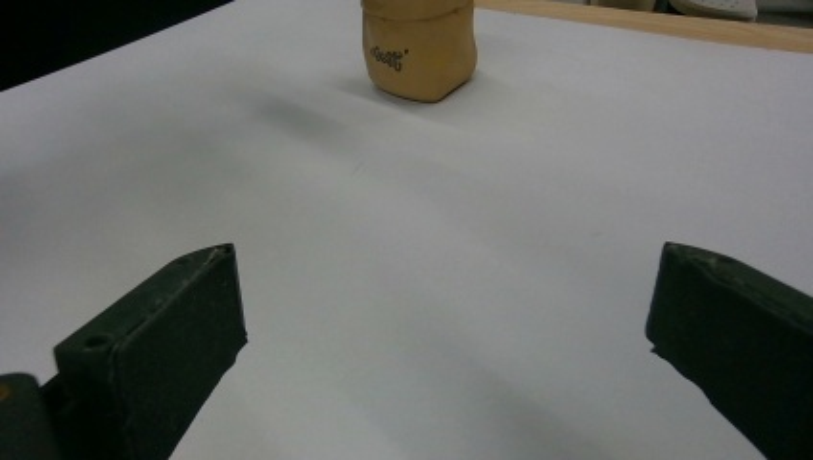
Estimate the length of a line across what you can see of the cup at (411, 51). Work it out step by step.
Real size ≈ 8.1 cm
Opposite edges: (363, 51), (476, 51)
Size in the image = 476 - 363 = 113 px
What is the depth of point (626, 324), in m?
0.158
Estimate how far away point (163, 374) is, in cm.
6.5
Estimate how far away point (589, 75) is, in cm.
29.5
